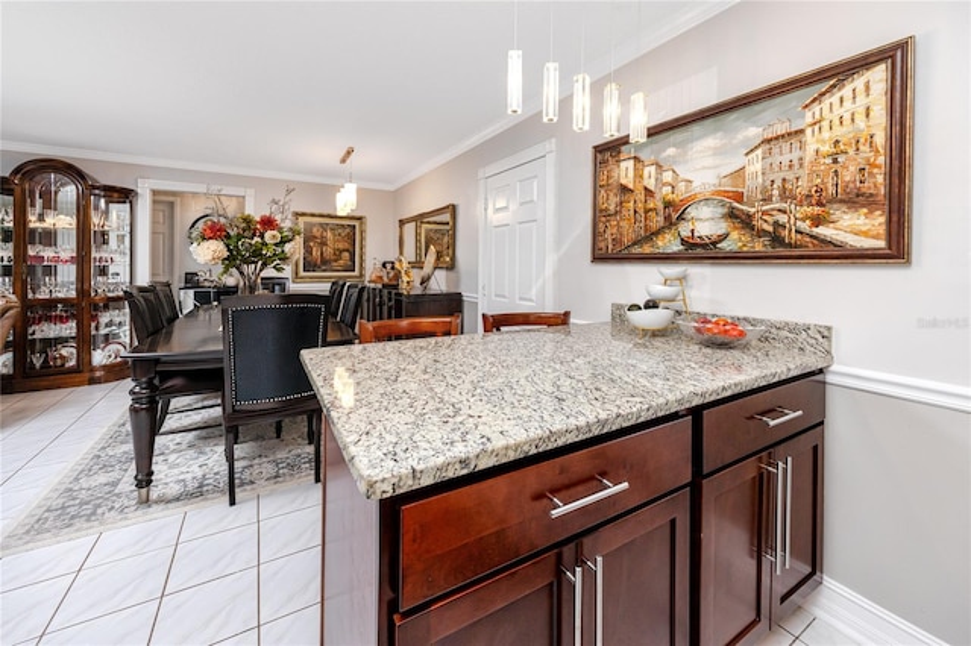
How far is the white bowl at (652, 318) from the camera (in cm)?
172.0
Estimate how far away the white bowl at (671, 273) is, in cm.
199.0
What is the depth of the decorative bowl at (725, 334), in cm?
154.0
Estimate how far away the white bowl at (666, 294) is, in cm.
193.4
